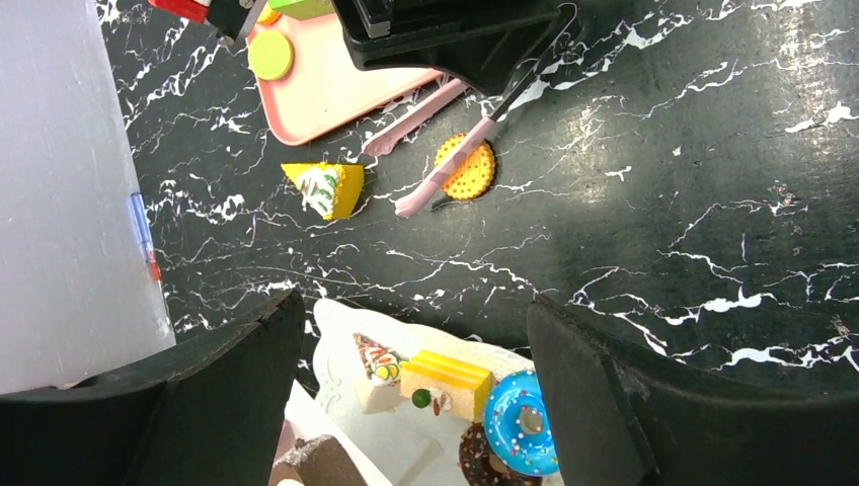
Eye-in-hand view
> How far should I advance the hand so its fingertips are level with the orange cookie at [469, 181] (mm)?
The orange cookie at [469, 181]: 163 millimetres.
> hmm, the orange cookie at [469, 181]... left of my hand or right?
Right, that's it.
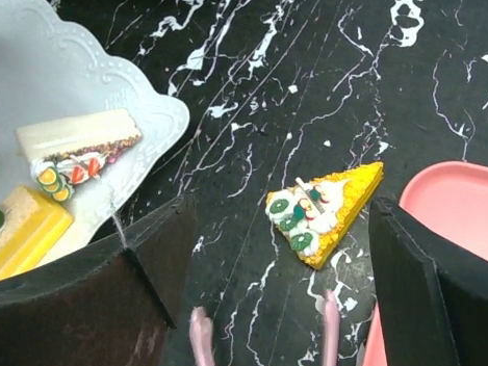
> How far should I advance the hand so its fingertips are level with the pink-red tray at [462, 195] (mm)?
The pink-red tray: 74 millimetres.
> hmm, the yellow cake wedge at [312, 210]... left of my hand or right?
Right, that's it.
